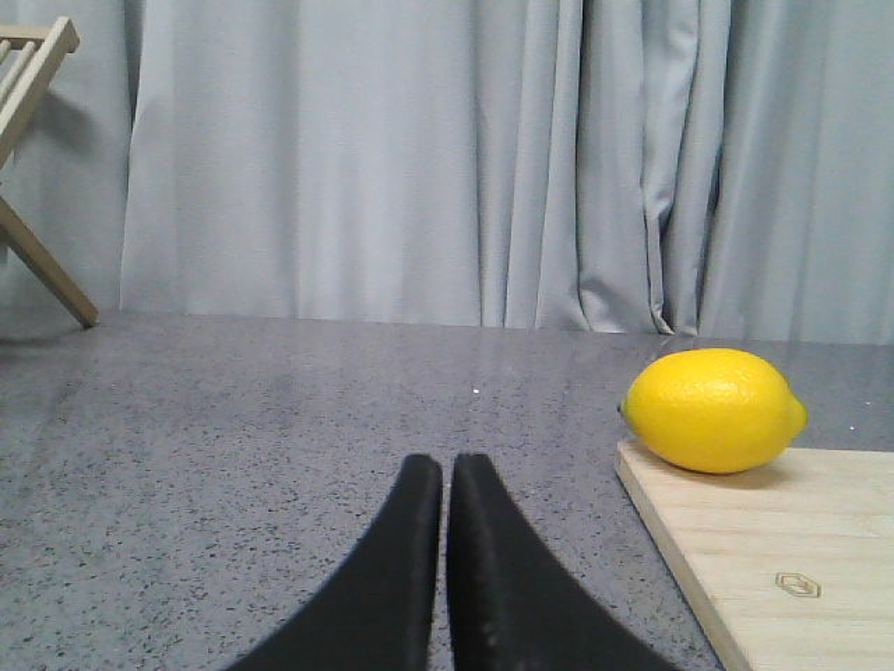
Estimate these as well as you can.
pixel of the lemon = x=714, y=410
